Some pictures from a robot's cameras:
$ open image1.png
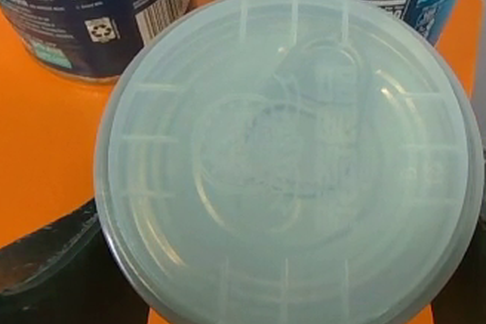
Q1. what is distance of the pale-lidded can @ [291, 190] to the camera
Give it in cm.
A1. Maybe 9.5 centimeters.

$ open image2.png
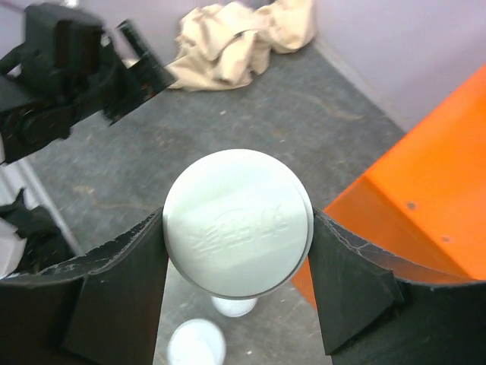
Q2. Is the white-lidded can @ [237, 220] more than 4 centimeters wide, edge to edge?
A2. Yes.

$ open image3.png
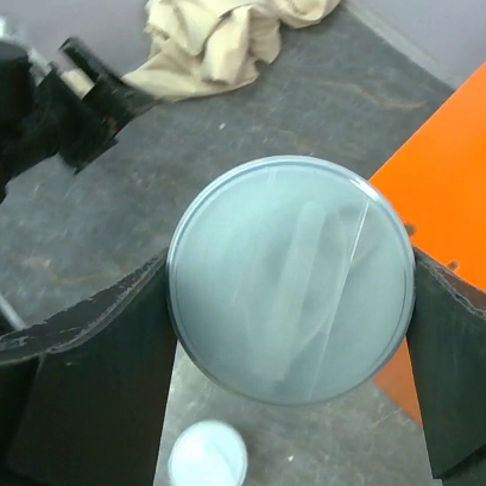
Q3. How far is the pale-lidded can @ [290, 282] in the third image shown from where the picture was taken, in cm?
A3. Roughly 12.7 centimeters.

